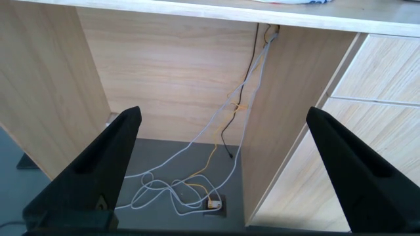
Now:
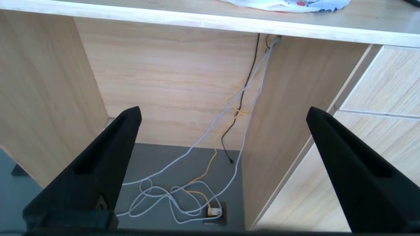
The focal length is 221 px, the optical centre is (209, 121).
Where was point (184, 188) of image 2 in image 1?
[184, 181]
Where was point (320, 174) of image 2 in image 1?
[314, 162]
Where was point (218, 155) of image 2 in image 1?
[217, 149]
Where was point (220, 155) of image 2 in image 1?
[220, 150]
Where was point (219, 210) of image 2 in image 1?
[219, 202]
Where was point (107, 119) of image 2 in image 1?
[110, 114]
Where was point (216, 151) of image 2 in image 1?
[216, 146]
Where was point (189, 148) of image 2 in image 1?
[189, 143]
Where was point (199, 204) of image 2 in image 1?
[199, 196]
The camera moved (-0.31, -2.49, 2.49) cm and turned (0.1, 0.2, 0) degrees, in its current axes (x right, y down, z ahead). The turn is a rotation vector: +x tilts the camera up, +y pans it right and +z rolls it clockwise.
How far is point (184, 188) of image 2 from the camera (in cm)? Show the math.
Same point in image 1: (184, 181)
Lens distortion: small
With the camera's turn undone = (184, 181) rotated by (-0.1, -0.2, 0) degrees = (183, 181)
Parallax in y = 181 − 188 = -7 px, too small to triangulate
Depth by eye ≈ 111.5 cm
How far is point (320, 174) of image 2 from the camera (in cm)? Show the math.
Same point in image 1: (314, 162)
Lens distortion: small
With the camera's turn undone = (314, 162) rotated by (-0.1, -0.2, 0) degrees = (313, 162)
Parallax in y = 162 − 174 = -12 px
Pixels from centre = 162 − 121 = 41 px
Depth = (focal length × move down − pixels from centre × move ahead) / parallax = (221 × (-2.49) − 41 × 2.49) / (-12) = (-550.29 − 102.09) / (-12) = -652.38 / (-12) = 54.4 cm
